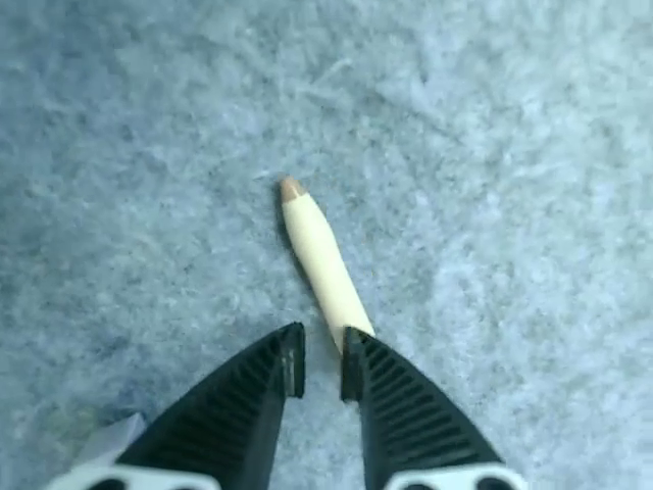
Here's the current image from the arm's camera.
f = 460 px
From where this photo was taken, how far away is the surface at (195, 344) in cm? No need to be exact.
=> roughly 13cm
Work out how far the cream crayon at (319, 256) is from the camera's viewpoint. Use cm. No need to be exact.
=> roughly 12cm
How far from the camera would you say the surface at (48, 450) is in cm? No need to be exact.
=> roughly 14cm
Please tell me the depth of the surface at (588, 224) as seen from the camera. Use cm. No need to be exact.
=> roughly 13cm
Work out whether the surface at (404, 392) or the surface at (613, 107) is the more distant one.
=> the surface at (613, 107)
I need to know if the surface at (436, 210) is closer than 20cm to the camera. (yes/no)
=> yes
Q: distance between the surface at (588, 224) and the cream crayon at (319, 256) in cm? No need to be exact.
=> roughly 8cm
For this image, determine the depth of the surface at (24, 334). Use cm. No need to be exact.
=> roughly 13cm
